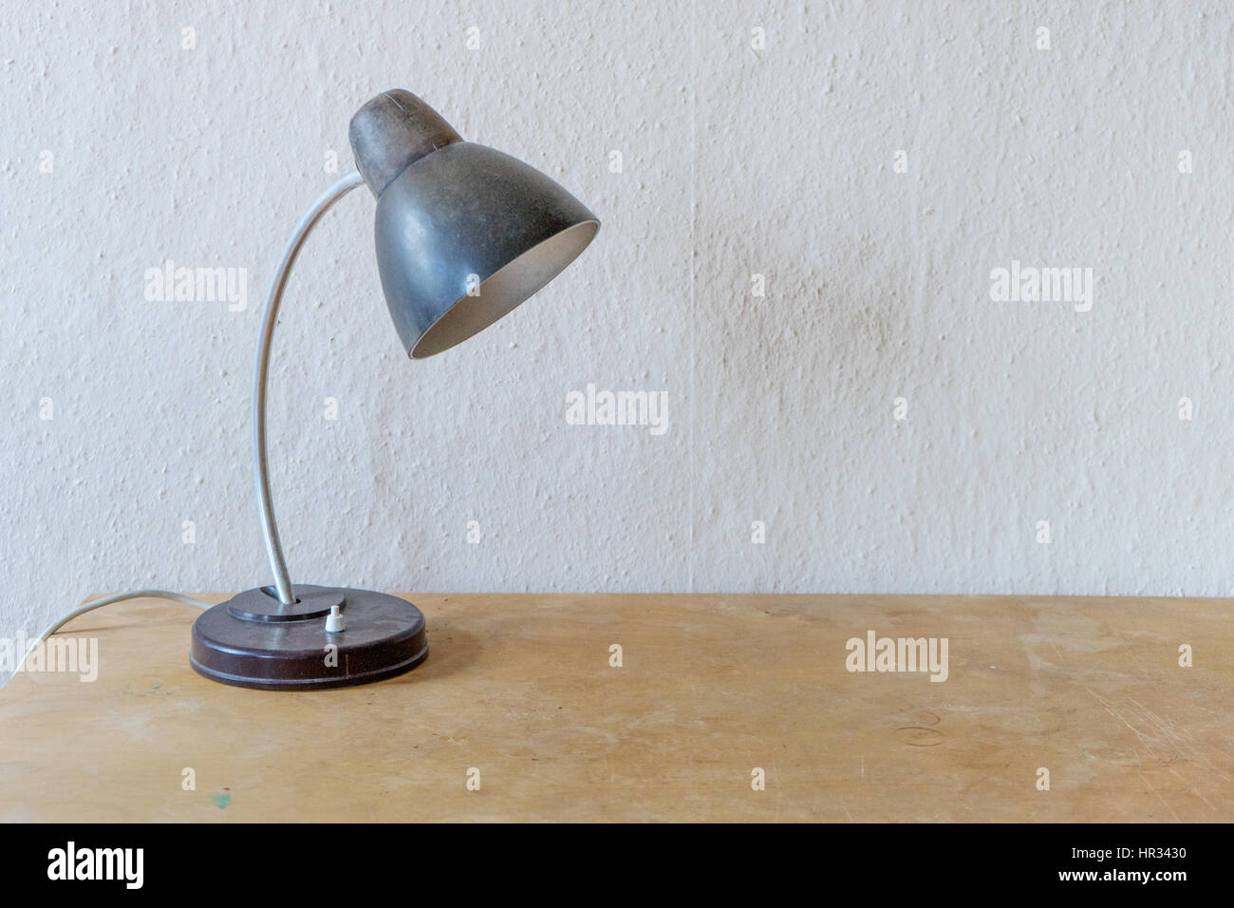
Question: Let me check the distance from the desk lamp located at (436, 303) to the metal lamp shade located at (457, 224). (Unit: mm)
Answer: 49 millimetres

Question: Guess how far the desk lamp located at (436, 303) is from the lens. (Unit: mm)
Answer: 993 millimetres

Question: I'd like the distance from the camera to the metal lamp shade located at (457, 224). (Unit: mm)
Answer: 984 millimetres

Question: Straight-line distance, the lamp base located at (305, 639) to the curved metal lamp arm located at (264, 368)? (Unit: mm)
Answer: 195 millimetres

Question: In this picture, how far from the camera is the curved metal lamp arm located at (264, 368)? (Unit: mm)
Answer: 1134 millimetres

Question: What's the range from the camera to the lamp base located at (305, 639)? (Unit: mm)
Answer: 1065 millimetres

